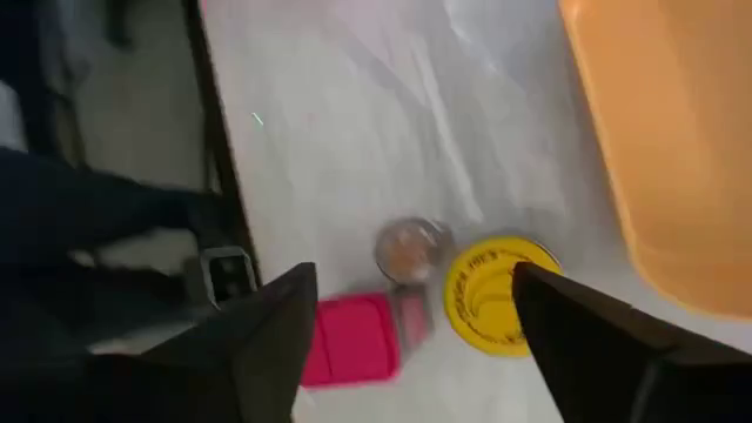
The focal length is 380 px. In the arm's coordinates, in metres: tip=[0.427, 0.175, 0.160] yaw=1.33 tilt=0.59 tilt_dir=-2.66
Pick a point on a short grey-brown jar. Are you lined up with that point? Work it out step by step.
Short grey-brown jar: pixel (409, 249)
Going straight down, the gripper lands at: (459, 265)
Gap right in the picture ≈ -0.040 m
Gap up in the picture ≈ 0.005 m
Picture right, in the arm's axes = (cos(yaw), sin(yaw)) = (cos(1.33), sin(1.33)) = (0.238, 0.971)
Picture up, in the arm's axes = (-sin(yaw), cos(yaw)) = (-0.971, 0.238)
Move = gap right * picture right + gap up * picture up = -0.040 * (0.238, 0.971) + 0.005 * (-0.971, 0.238) = (-0.014, -0.038) m
Goal = tip + move = (0.427, 0.175) + (-0.014, -0.038) = (0.413, 0.137) m
Distance to move = sqrt((-0.014)^2 + (-0.038)^2) = 0.040 m
Lined up (within 0.02 m)? 0.040 >= 0.02, so no
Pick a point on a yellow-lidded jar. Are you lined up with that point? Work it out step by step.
Yellow-lidded jar: pixel (491, 295)
Going straight down, the gripper lands at: (459, 265)
Gap right in the picture ≈ 0.012 m
Gap up in the picture ≈ -0.011 m
Picture right, in the arm's axes = (cos(yaw), sin(yaw)) = (cos(1.33), sin(1.33)) = (0.238, 0.971)
Picture up, in the arm's axes = (-sin(yaw), cos(yaw)) = (-0.971, 0.238)
Move = gap right * picture right + gap up * picture up = 0.012 * (0.238, 0.971) + (-0.011) * (-0.971, 0.238) = (0.014, 0.009) m
Goal = tip + move = (0.427, 0.175) + (0.014, 0.009) = (0.441, 0.184) m
Distance to move = sqrt(0.014^2 + 0.009^2) = 0.017 m
Lined up (within 0.02 m)? 0.017 < 0.02, so yes
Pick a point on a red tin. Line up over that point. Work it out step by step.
Red tin: pixel (350, 338)
Going straight down, the gripper lands at: (459, 265)
Gap right in the picture ≈ -0.065 m
Gap up in the picture ≈ -0.042 m
Picture right, in the arm's axes = (cos(yaw), sin(yaw)) = (cos(1.33), sin(1.33)) = (0.238, 0.971)
Picture up, in the arm's axes = (-sin(yaw), cos(yaw)) = (-0.971, 0.238)
Move = gap right * picture right + gap up * picture up = -0.065 * (0.238, 0.971) + (-0.042) * (-0.971, 0.238) = (0.025, -0.073) m
Goal = tip + move = (0.427, 0.175) + (0.025, -0.073) = (0.452, 0.102) m
Distance to move = sqrt(0.025^2 + (-0.073)^2) = 0.077 m
Already lined up (within 0.02 m)? 0.077 >= 0.02, so no
